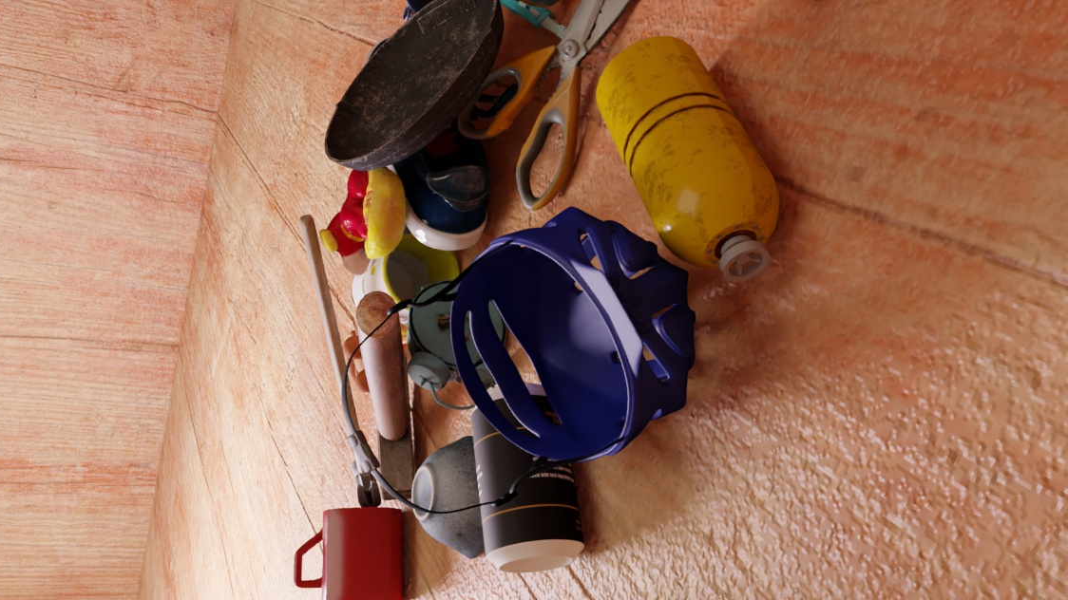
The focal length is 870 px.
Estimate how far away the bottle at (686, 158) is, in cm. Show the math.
Endpoints: (634, 44), (751, 277)
Physical size: about 15.5 cm
Size in the image = sqrt((751 - 634)^2 + (277 - 44)^2) = 261 px
Distance from the camera = focal length * physical size / size in the image = 870 * 15.5 / 261 = 51.7 cm
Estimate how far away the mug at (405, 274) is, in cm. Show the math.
Endpoints: (352, 299), (453, 252)
Physical size: about 11.5 cm
Size in the image = sqrt((453 - 352)^2 + (299 - 252)^2) = 111 px
Distance from the camera = focal length * physical size / size in the image = 870 * 11.5 / 111 = 90.1 cm
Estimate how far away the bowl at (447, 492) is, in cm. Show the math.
Endpoints: (459, 439), (471, 558)
Physical size: about 10.8 cm
Size in the image = sqrt((471 - 459)^2 + (558 - 439)^2) = 120 px
Distance from the camera = focal length * physical size / size in the image = 870 * 10.8 / 120 = 78.3 cm
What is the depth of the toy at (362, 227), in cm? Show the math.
Endpoints: (394, 172), (345, 265)
Physical size: about 10.1 cm
Size in the image = sqrt((394 - 345)^2 + (265 - 172)^2) = 105 px
Distance from the camera = focal length * physical size / size in the image = 870 * 10.1 / 105 = 83.7 cm
